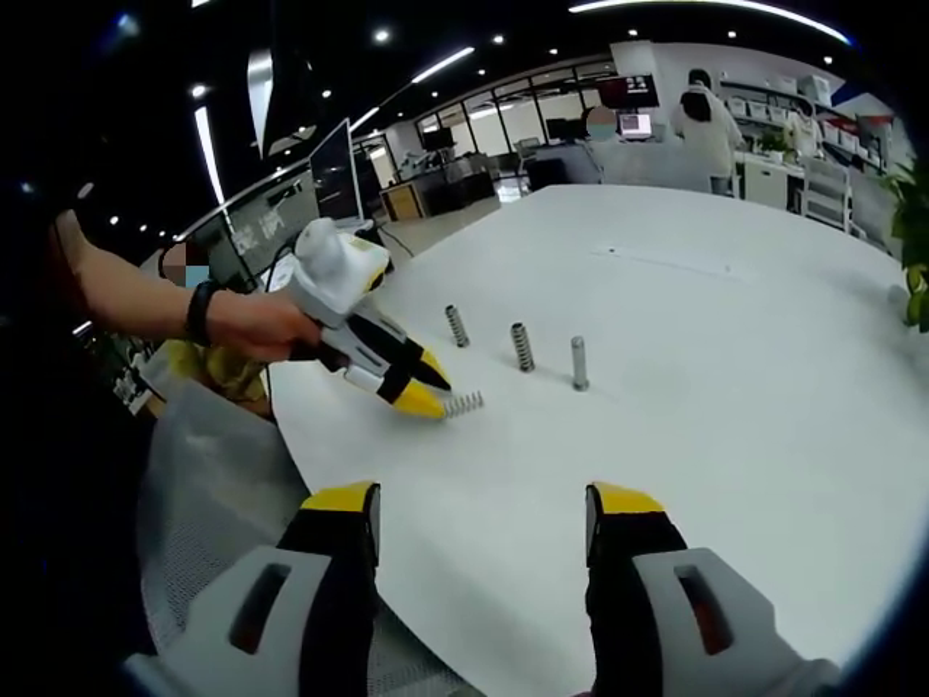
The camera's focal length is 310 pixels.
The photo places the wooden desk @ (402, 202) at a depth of 4764mm.
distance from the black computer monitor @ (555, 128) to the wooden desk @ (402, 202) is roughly 2989mm
